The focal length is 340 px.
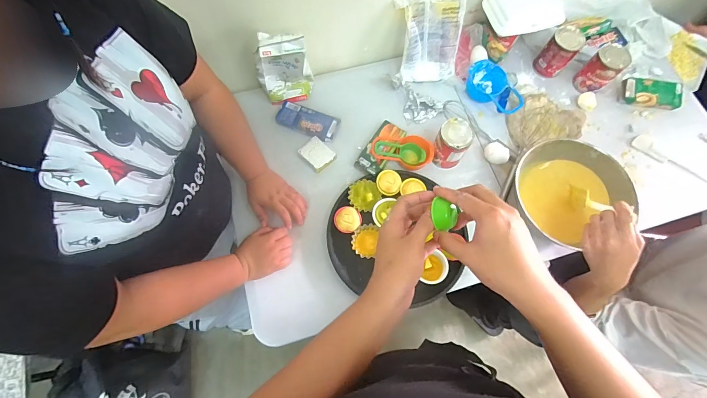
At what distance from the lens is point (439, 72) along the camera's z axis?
78.7 centimetres

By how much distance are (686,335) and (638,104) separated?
0.505 m

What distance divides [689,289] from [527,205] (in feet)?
1.143

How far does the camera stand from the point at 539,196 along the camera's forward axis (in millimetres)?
736

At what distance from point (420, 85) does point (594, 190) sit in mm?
433

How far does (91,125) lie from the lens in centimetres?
36.7

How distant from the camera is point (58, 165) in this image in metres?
0.336

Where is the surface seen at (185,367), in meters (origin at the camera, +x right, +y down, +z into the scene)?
(-0.557, 0.559, 1.114)

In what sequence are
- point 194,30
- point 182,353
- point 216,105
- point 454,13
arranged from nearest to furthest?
point 216,105 → point 194,30 → point 454,13 → point 182,353

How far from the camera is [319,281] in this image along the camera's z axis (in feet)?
2.195

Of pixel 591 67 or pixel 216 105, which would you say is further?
pixel 591 67

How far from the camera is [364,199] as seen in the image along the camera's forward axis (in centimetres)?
70.9

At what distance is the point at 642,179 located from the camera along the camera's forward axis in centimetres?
75.0

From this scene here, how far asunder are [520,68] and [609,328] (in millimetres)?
617

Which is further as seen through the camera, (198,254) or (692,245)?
(692,245)

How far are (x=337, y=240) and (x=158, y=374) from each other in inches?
31.36

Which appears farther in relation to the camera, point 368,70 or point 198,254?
point 368,70

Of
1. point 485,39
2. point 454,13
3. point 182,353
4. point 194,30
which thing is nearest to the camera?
point 194,30

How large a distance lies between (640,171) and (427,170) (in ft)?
1.557

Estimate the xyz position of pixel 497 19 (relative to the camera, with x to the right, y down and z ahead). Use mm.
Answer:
(305, -381, 712)

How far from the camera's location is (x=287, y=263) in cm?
66.4

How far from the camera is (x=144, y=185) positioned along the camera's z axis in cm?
40.5

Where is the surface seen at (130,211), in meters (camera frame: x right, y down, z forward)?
(-0.260, 0.014, 0.392)
